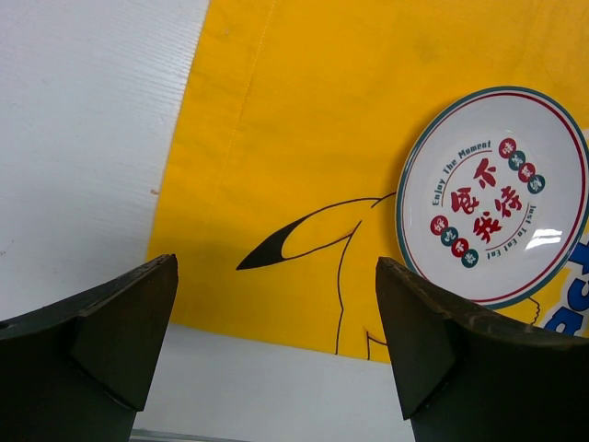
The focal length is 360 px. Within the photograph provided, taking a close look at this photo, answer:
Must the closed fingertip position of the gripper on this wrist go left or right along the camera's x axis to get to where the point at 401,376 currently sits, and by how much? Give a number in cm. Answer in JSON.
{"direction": "right", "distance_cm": 4.3}

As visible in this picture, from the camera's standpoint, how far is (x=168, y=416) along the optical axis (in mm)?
315

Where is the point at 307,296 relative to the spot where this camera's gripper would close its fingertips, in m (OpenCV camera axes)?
(0.023, 0.047, 0.168)

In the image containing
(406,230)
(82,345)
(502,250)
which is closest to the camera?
(82,345)

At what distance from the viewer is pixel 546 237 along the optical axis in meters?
0.347

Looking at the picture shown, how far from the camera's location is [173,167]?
27.6 centimetres

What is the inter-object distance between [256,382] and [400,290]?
0.250 meters

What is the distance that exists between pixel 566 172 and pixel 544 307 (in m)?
0.140

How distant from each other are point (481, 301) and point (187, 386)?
282mm

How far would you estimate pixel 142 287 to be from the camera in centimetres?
11.5

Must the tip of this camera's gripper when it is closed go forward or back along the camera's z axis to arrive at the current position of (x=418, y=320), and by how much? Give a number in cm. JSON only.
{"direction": "back", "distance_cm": 4.9}

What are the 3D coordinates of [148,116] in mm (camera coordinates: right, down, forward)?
(-103, -80, 268)

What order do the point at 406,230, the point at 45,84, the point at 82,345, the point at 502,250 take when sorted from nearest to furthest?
the point at 82,345 < the point at 45,84 < the point at 406,230 < the point at 502,250

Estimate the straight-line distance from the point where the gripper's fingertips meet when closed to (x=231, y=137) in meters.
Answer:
0.160

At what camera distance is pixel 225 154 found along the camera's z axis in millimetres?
281

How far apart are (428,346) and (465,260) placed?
11.00 inches

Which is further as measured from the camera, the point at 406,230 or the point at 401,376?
the point at 406,230

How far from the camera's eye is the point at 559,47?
12.66 inches

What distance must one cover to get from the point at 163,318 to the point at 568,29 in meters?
0.408

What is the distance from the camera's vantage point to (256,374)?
1.060ft

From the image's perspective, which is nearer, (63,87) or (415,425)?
(415,425)

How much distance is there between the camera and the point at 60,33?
9.78 inches

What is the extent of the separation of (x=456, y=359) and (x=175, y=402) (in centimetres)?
30.0

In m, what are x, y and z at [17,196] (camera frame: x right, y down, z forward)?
(-0.198, -0.020, 0.262)

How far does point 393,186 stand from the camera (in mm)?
314

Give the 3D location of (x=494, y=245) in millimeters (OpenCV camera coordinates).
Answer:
(198, 20, 343)

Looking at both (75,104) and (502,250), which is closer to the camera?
(75,104)
